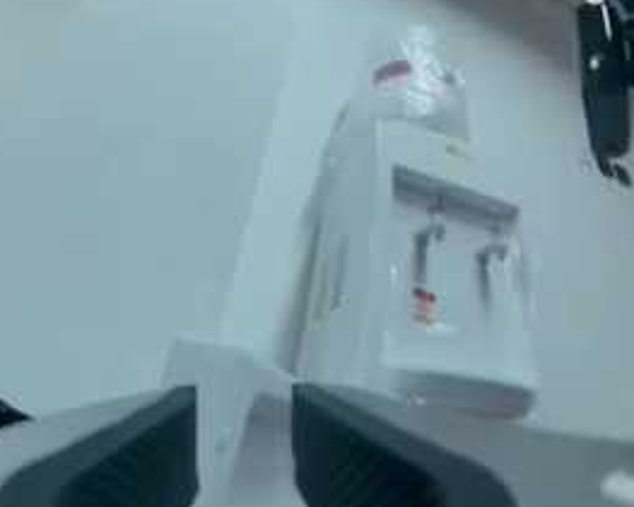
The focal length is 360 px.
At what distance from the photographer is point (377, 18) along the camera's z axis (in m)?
1.257

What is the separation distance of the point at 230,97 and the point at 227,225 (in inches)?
10.12

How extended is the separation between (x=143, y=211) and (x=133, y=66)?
0.323 meters

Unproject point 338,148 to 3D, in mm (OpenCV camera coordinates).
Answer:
(52, -226, 781)

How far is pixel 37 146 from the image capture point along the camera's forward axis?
1.427ft

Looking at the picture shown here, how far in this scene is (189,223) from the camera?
46.7 cm

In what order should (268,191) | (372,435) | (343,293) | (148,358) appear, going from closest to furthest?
(372,435), (148,358), (343,293), (268,191)

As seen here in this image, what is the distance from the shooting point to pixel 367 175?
56.8 cm

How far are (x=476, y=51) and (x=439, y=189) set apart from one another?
1151 millimetres

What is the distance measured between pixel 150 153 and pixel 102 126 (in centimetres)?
10.1

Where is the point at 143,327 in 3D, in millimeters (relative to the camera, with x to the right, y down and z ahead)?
(-200, 91, 394)

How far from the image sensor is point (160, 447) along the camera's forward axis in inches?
3.44

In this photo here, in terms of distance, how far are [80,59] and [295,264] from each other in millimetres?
597

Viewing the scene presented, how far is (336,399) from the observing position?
10.8 cm

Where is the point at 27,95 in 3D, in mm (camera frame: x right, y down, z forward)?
(-493, -275, 465)

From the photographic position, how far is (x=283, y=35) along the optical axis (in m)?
0.707

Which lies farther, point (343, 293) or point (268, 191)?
point (268, 191)

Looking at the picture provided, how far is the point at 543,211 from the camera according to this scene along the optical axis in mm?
1068

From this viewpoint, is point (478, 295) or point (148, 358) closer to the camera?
point (148, 358)

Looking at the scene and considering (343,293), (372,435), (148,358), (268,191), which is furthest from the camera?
(268,191)

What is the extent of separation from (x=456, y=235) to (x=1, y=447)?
0.595 m

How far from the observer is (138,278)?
0.414 m

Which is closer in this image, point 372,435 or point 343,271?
point 372,435
